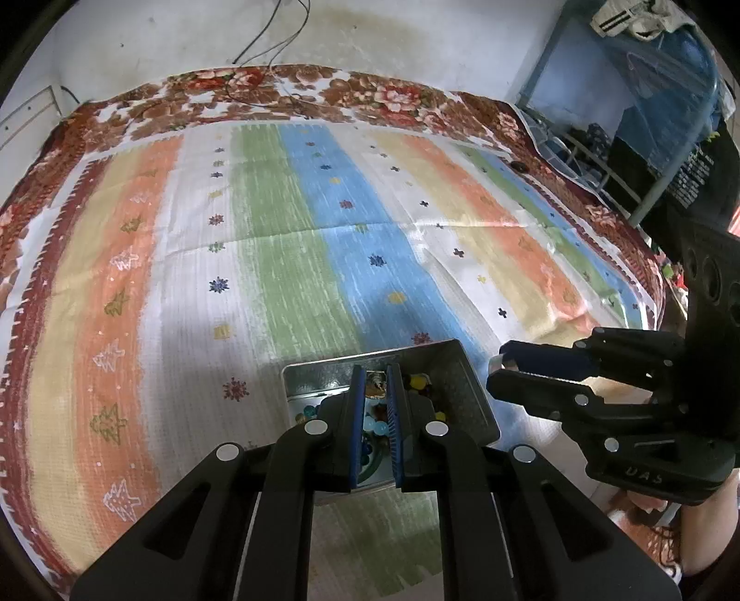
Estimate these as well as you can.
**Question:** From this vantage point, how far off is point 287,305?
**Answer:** 282 mm.

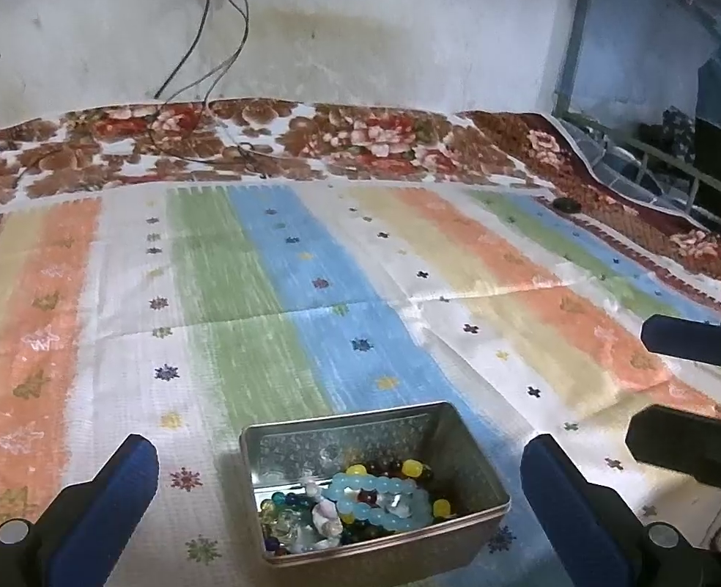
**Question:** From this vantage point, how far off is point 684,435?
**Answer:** 96 mm.

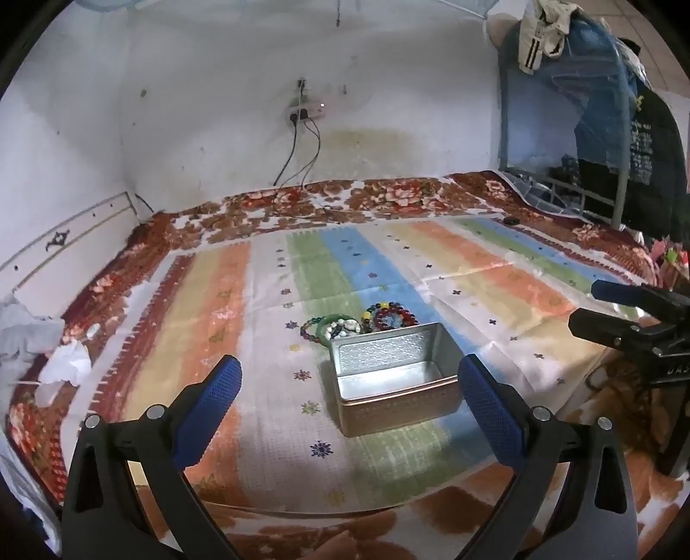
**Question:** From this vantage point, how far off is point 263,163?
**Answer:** 1123 mm.

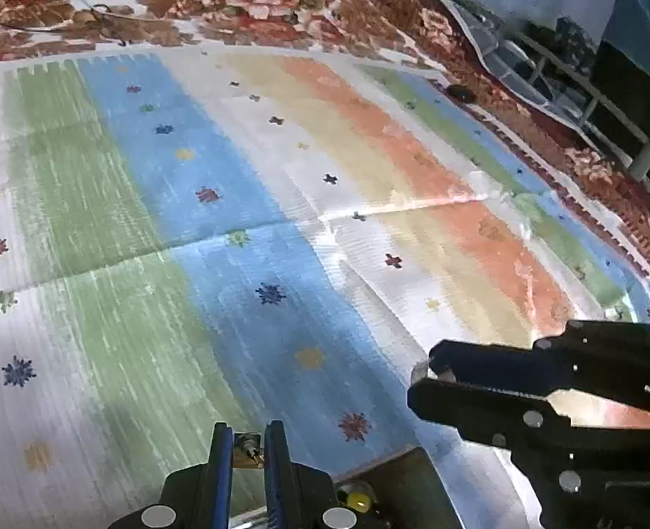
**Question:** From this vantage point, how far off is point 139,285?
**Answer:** 285 mm.

